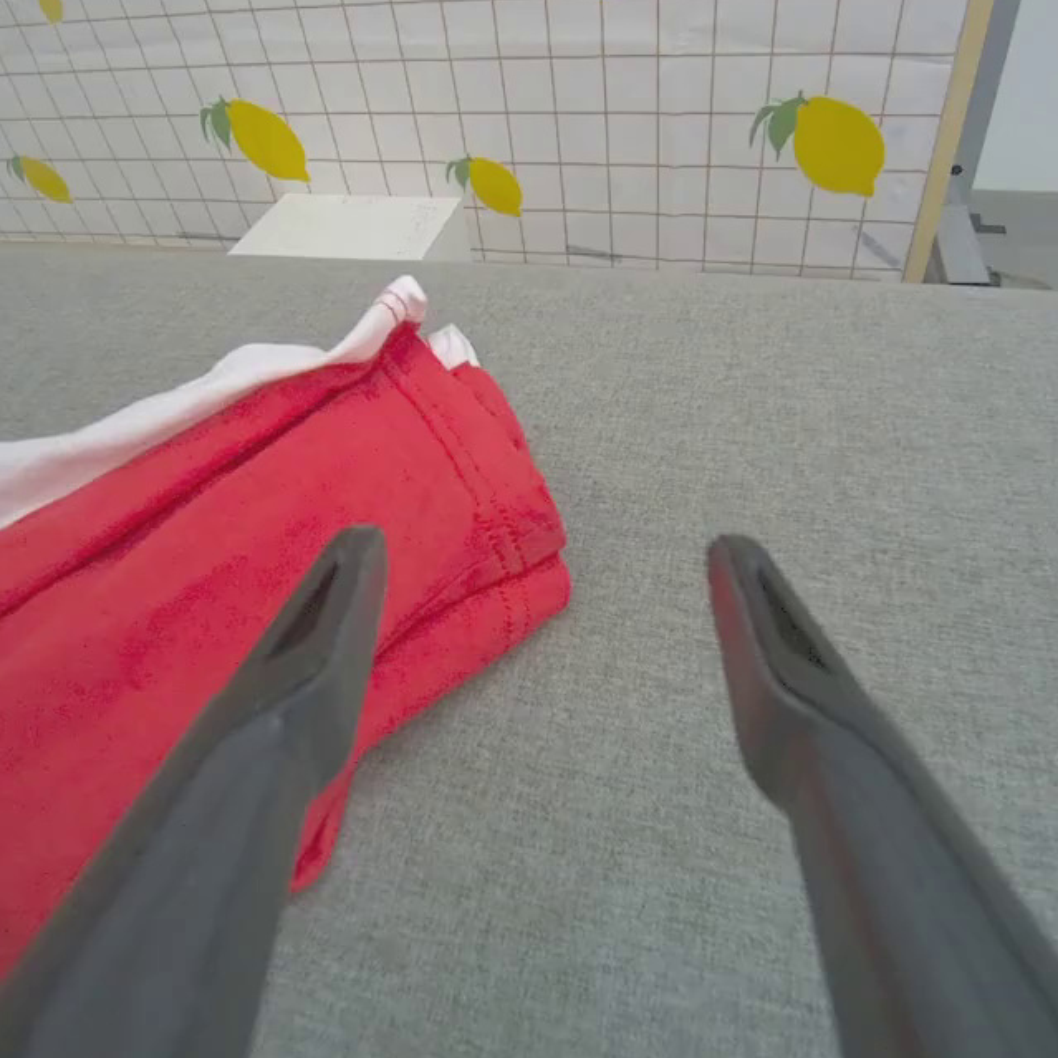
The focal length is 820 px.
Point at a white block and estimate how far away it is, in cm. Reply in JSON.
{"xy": [313, 227], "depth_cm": 87.0}
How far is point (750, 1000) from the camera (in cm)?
14.8
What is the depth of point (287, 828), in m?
0.075
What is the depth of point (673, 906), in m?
0.160
